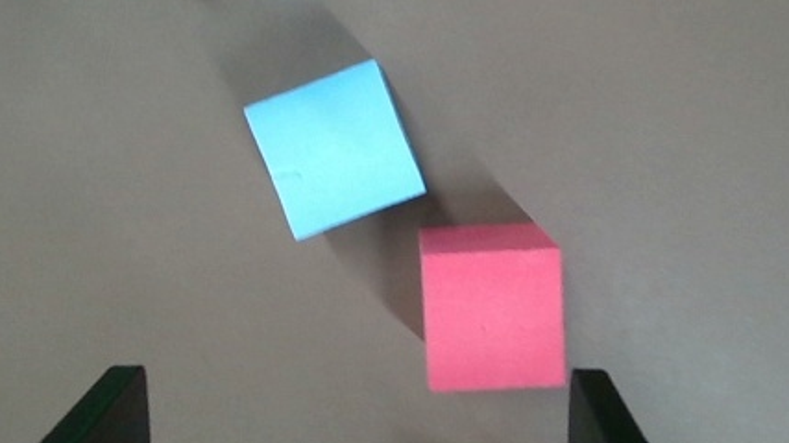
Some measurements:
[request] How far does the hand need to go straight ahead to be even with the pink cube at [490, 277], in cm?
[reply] approximately 14.3 cm
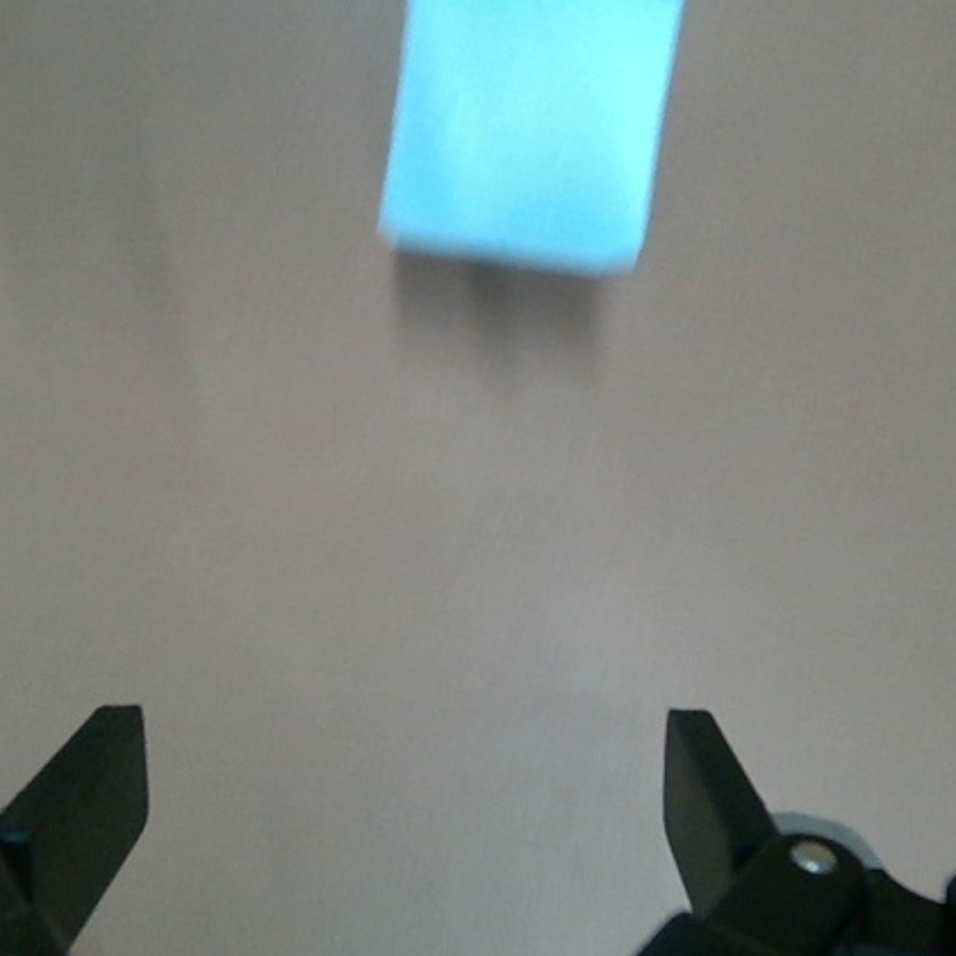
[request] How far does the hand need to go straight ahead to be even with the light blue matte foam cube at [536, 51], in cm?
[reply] approximately 4.3 cm
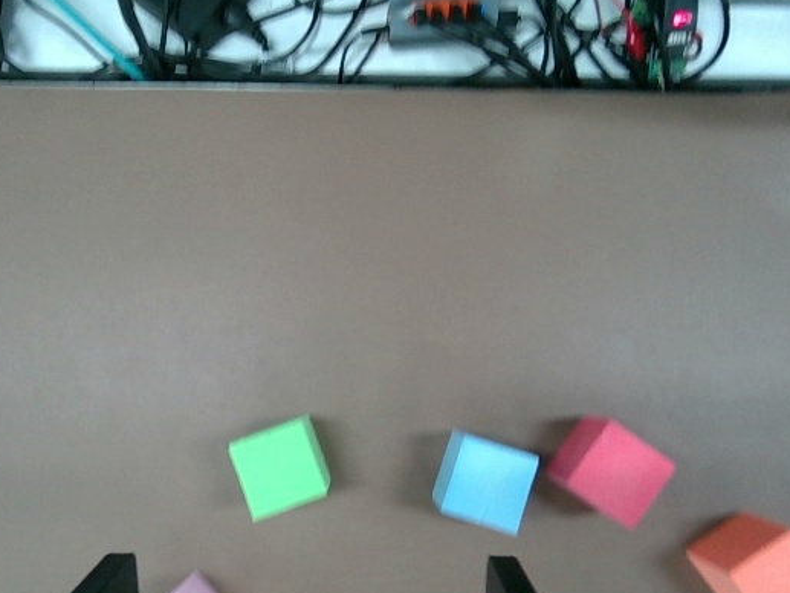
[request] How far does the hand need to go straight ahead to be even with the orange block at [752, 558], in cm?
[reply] approximately 27.3 cm
